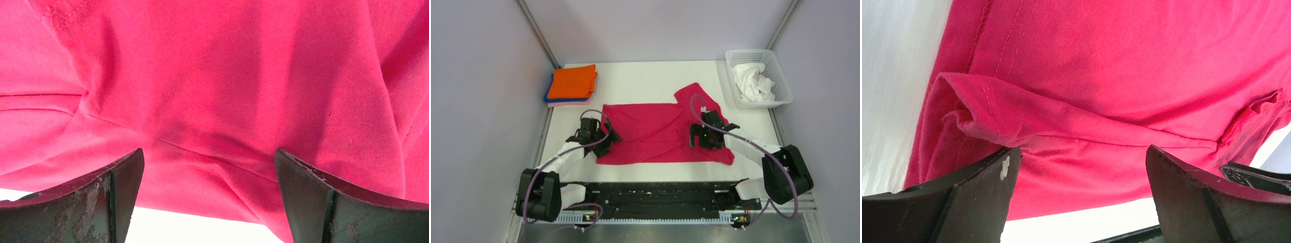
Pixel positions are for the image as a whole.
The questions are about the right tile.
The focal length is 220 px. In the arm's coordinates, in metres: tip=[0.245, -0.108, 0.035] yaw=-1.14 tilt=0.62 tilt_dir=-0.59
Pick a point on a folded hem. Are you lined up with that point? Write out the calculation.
Folded hem: at (1014, 116)
Going straight down, the gripper lands at: (1066, 135)
Gap right in the image: about -0.035 m
Gap up in the image: about 0.028 m
Image right, in the arm's axes = (cos(yaw), sin(yaw)) = (cos(-1.14), sin(-1.14)) = (0.418, -0.909)
Image up, in the arm's axes = (-sin(yaw), cos(yaw)) = (0.909, 0.418)
Move = gap right * image right + gap up * image up = -0.035 * (0.418, -0.909) + 0.028 * (0.909, 0.418) = (0.011, 0.044) m
Target = tip + move = (0.245, -0.108) + (0.011, 0.044) = (0.256, -0.064) m
Length of the move = sqrt(0.011^2 + 0.044^2) = 0.045 m
Lined up (within 0.02 m)? 0.045 >= 0.02, so no
